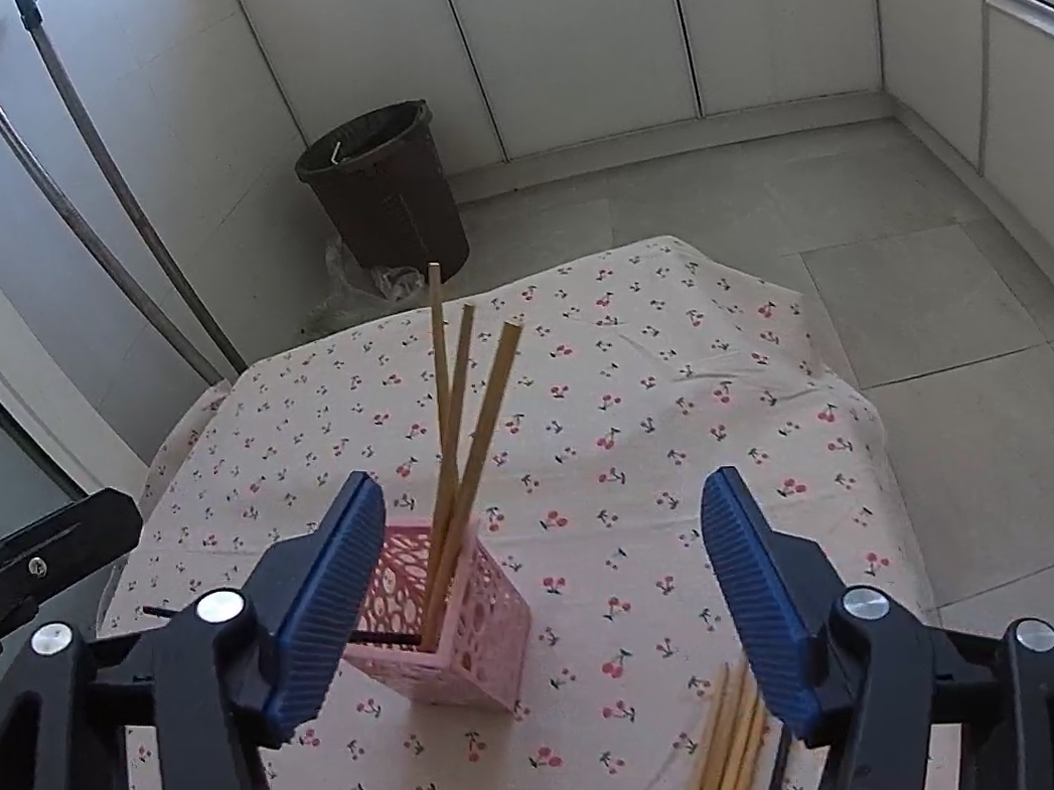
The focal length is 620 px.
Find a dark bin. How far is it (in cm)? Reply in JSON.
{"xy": [373, 170], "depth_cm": 95.5}
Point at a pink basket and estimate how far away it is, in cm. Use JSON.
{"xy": [474, 669], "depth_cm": 26.9}
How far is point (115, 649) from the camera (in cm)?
6.7
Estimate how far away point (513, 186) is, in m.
1.303
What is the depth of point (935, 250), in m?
0.836
